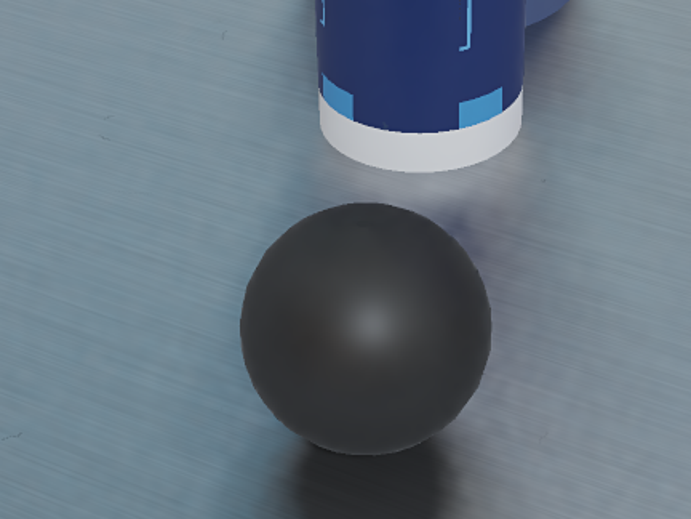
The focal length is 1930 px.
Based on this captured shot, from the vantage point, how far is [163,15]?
0.73m

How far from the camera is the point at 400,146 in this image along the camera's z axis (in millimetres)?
630

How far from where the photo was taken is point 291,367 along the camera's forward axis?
1.592ft

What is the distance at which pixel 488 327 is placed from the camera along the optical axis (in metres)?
0.50

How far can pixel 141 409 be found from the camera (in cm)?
53.9
